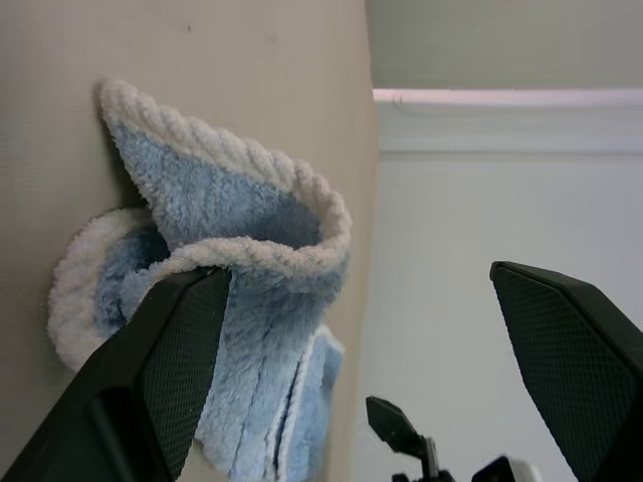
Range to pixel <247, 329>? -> Pixel <247, 329> sits about 12.0 cm away.
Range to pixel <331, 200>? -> Pixel <331, 200> sits about 10.7 cm away.
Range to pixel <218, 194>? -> Pixel <218, 194> sits about 10.7 cm away.
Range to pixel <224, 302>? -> Pixel <224, 302> sits about 9.4 cm away.
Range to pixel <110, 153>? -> Pixel <110, 153> sits about 11.5 cm away.
